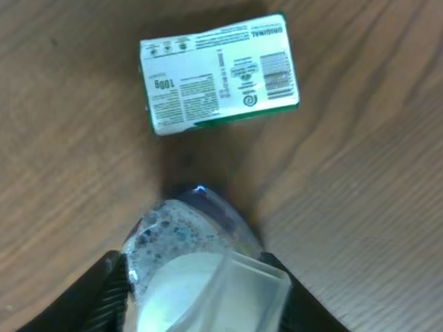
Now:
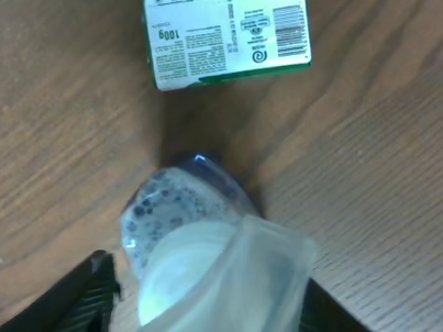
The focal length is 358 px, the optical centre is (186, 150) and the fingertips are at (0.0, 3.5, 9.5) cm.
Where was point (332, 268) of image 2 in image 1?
[336, 300]
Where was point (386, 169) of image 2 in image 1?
[380, 200]
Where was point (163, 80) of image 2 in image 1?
[161, 126]
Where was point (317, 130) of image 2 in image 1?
[311, 165]
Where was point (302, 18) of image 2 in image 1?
[288, 63]
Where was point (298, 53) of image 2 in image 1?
[286, 95]
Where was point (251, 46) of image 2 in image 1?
[241, 91]
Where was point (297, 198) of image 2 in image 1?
[296, 232]
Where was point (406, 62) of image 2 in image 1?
[390, 97]
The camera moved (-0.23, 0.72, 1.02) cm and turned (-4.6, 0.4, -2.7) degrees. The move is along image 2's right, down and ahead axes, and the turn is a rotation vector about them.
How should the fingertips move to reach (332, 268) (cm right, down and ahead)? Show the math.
Match in image 1: (336, 300)
Lens distortion: small
With the camera's turn undone = (336, 300) rotated by (4.6, -0.4, 2.7) degrees = (322, 273)
Parallax in x = 322 − 332 = -10 px
Pixels from centre = 322 − 186 = 136 px
Depth = (focal length × move right − pixels from centre × move ahead) / parallax = (358 × (-0.23) − 136 × 1.02) / (-10) = (-82.34 − 138.72) / (-10) = -221.06 / (-10) = 22.1 cm
Right of the camera = (x − centre x) × depth / focal length = (332 − 186) × 22.1 / 358 = 9.0 cm
Down from the camera = (y − centre y) × depth / focal length = (268 − 150) × 22.1 / 358 = 7.3 cm
Offset = (right, down, depth) − fingertips = (9.0, 7.3, 22.1) − (0.0, 3.5, 9.5) = (9.0, 3.8, 12.6) cm
Between the fingers? no
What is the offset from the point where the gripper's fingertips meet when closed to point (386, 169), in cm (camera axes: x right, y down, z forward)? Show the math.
Match in image 1: (380, 200)
Lens distortion: small
With the camera's turn undone = (380, 200) rotated by (4.6, -0.4, 2.7) degrees = (373, 180)
Parallax in x = 373 − 386 = -13 px
Pixels from centre = 373 − 186 = 187 px
Depth = (focal length × move right − pixels from centre × move ahead) / parallax = (358 × (-0.23) − 187 × 1.02) / (-13) = (-82.34 − 190.74) / (-13) = -273.08 / (-13) = 21.0 cm
Right of the camera = (x − centre x) × depth / focal length = (386 − 186) × 21.0 / 358 = 11.7 cm
Down from the camera = (y − centre y) × depth / focal length = (169 − 150) × 21.0 / 358 = 1.1 cm
Offset = (right, down, depth) − fingertips = (11.7, 1.1, 21.0) − (0.0, 3.5, 9.5) = (11.7, -2.4, 11.5) cm
Between the fingers? no
